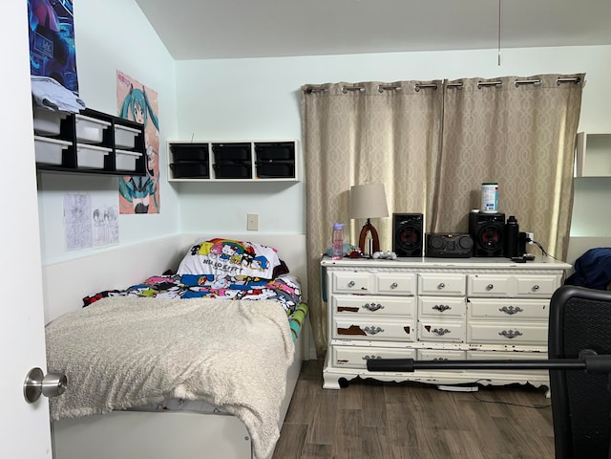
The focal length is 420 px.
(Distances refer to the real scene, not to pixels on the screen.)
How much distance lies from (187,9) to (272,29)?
1.79 ft

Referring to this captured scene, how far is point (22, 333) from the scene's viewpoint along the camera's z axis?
0.70 metres

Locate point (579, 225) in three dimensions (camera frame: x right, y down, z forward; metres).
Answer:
(1.94, -0.03, 2.97)

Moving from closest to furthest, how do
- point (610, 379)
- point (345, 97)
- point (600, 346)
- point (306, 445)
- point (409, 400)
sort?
point (610, 379) → point (600, 346) → point (306, 445) → point (409, 400) → point (345, 97)

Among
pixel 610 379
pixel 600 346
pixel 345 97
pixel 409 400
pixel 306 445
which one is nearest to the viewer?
pixel 610 379

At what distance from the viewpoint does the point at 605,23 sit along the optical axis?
8.65 feet

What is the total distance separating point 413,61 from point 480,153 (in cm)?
81

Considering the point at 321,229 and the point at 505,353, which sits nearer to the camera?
the point at 505,353

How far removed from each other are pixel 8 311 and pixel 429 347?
92.7 inches

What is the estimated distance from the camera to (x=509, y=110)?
2.88m

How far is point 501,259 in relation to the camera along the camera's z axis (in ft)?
8.73

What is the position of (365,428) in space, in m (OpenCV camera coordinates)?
(0.31, 1.04, 2.21)

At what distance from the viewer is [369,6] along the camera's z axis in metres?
2.57

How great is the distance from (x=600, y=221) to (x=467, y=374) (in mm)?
1495

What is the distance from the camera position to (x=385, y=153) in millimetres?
3049

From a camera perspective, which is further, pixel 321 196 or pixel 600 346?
pixel 321 196

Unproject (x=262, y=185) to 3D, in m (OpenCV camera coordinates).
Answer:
(-0.33, -0.33, 3.21)

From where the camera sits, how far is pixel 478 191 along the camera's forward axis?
9.70 ft

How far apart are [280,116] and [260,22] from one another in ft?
2.14

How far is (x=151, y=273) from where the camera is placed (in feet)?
9.22

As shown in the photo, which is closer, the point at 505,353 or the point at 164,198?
the point at 505,353

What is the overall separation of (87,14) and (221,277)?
1.65 m

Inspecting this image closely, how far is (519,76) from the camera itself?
2.90 metres
